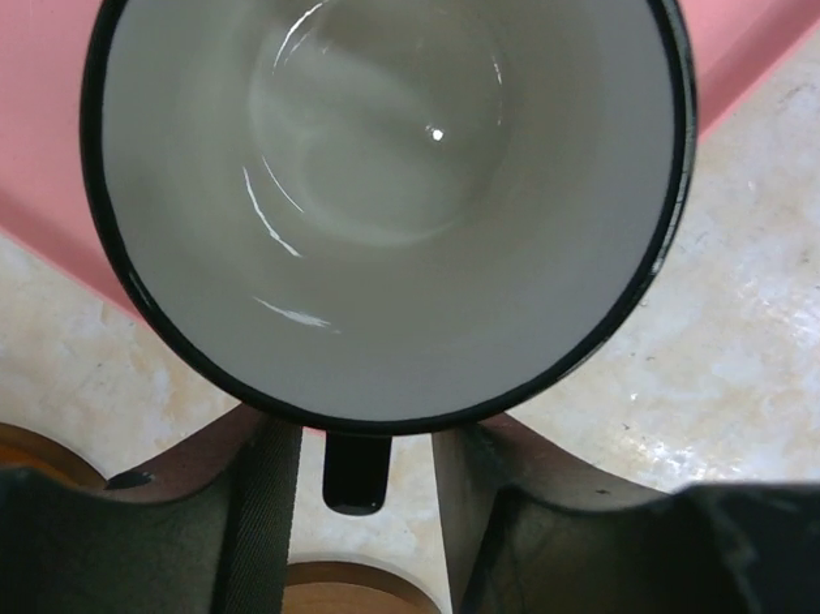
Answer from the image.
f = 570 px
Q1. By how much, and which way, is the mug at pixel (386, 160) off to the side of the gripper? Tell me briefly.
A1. Best guess: 4 millimetres to the right.

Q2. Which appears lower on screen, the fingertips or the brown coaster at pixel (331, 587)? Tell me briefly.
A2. In the image, the brown coaster at pixel (331, 587) appears lower than the fingertips.

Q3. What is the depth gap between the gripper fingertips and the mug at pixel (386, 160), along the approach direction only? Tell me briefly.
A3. Close to 21 millimetres.

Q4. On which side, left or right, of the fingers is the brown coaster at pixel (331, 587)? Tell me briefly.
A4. Left, that's it.

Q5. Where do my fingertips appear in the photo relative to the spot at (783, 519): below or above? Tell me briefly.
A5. In the photo, the fingertips are above the spot at (783, 519).

